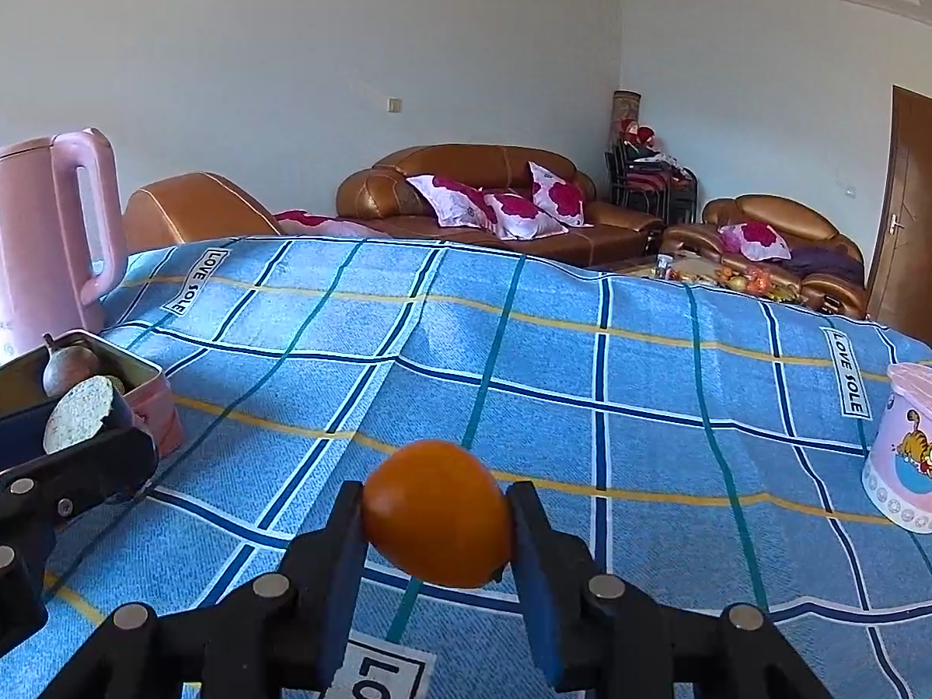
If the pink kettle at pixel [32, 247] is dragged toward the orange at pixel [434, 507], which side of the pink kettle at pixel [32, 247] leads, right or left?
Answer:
right
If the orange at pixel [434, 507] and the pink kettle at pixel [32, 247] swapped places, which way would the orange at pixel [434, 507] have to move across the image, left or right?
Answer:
left
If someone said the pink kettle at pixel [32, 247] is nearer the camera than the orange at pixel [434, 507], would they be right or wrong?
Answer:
wrong
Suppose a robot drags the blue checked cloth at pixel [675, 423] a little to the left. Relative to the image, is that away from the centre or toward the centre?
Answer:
toward the centre
